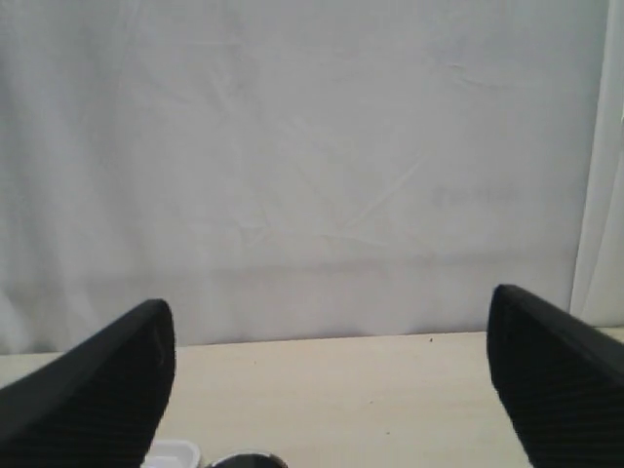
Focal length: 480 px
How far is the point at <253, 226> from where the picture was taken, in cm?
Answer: 65.6 cm
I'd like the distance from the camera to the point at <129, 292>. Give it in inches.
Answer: 27.6 in
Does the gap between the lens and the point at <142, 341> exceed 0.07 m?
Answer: Yes
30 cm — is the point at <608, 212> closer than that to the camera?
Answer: No
